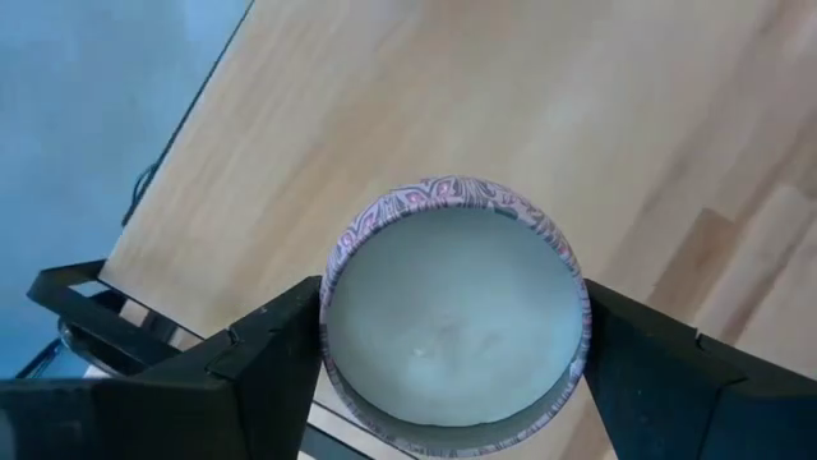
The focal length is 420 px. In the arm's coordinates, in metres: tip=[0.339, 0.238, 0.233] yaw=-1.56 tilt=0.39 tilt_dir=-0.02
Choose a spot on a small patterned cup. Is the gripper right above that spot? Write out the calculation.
Small patterned cup: pixel (455, 304)
Spot straight below the gripper: (449, 306)
Gap right in the picture ~ -0.001 m
Gap up in the picture ~ 0.002 m
Picture right, in the arm's axes = (cos(yaw), sin(yaw)) = (cos(-1.56), sin(-1.56)) = (0.011, -1.000)
Picture up, in the arm's axes = (-sin(yaw), cos(yaw)) = (1.000, 0.011)
Move = gap right * picture right + gap up * picture up = -0.001 * (0.011, -1.000) + 0.002 * (1.000, 0.011) = (0.002, 0.001) m
Target = tip + move = (0.339, 0.238) + (0.002, 0.001) = (0.341, 0.239) m
Distance to move = sqrt(0.002**2 + 0.001**2) = 0.002 m
Lined up (within 0.02 m)? 0.002 < 0.02, so yes
